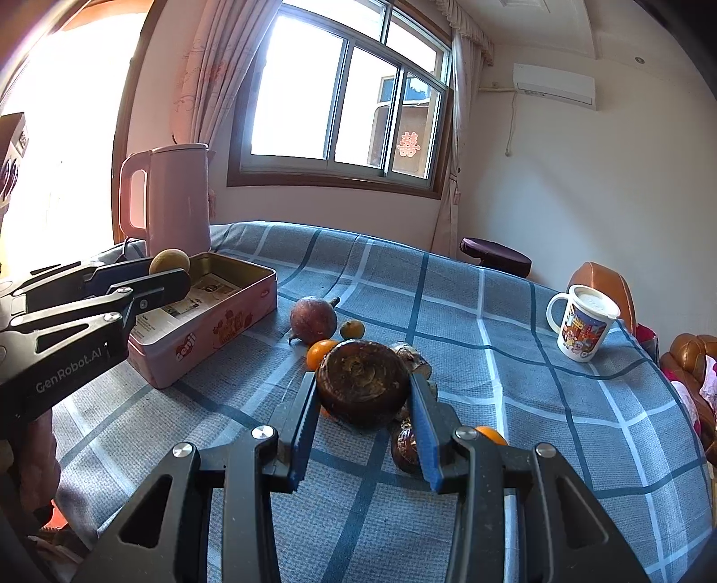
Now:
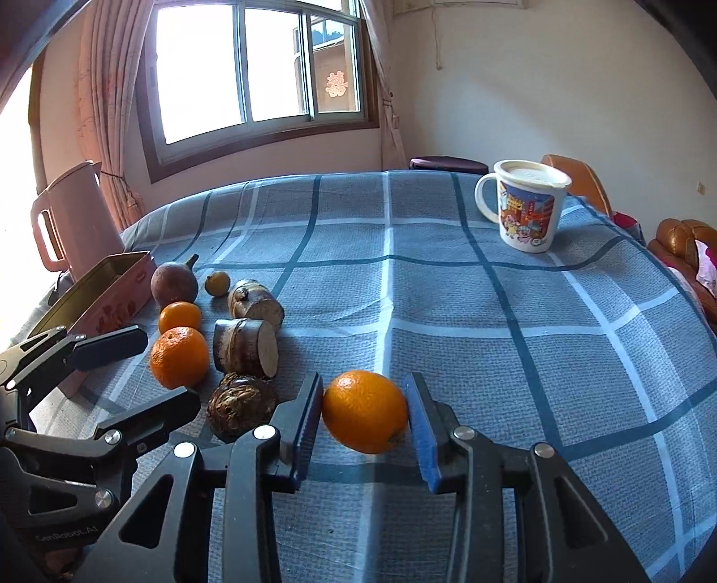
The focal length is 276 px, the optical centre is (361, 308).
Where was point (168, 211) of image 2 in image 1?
[269, 231]
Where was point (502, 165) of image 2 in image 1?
[575, 289]
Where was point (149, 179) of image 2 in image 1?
[225, 181]
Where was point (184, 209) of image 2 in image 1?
[287, 235]
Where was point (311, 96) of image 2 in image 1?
[389, 152]
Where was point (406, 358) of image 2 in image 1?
[514, 423]
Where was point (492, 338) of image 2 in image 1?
[556, 420]
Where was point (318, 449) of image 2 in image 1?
hidden
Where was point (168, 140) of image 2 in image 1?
[253, 150]
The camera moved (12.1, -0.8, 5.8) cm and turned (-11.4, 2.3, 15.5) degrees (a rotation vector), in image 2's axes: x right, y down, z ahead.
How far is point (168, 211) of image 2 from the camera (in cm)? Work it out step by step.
In image 1: (269, 231)
Lens distortion: too large to triangulate
Estimated depth ~ 41.0 cm
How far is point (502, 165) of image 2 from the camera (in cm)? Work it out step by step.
In image 1: (575, 289)
Lens distortion: too large to triangulate
Estimated depth ~ 26.9 cm
